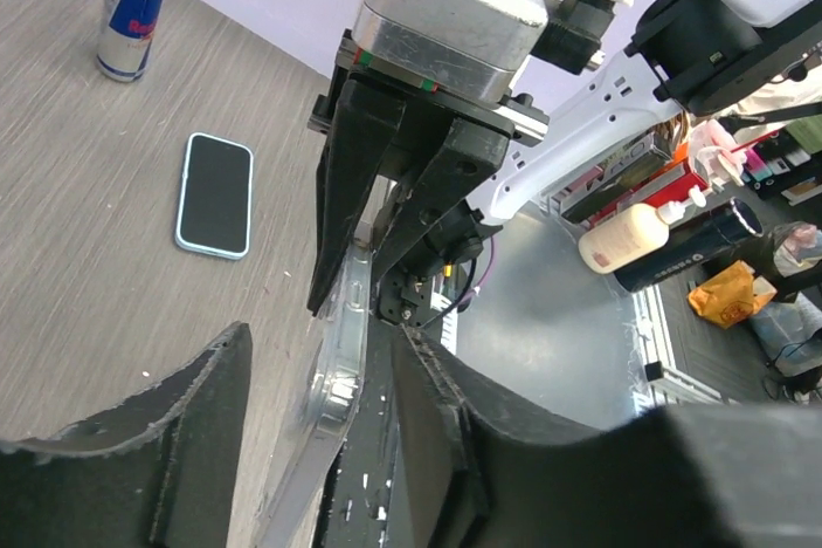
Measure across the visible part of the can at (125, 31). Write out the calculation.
Actual size: about 5.1 cm
Edges: (101, 28), (152, 35)
Apparent size = sqrt((152 - 101)^2 + (35 - 28)^2) = 51 px
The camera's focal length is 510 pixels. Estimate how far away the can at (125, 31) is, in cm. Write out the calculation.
Distance from the camera = focal length * actual size / apparent size = 510 * 5.1 / 51 = 51.0 cm
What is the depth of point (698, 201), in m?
0.746
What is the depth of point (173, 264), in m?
0.506
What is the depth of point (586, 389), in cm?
71.6
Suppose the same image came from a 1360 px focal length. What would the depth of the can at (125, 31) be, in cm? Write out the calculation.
Distance from the camera = focal length * actual size / apparent size = 1360 * 5.1 / 51 = 136.0 cm
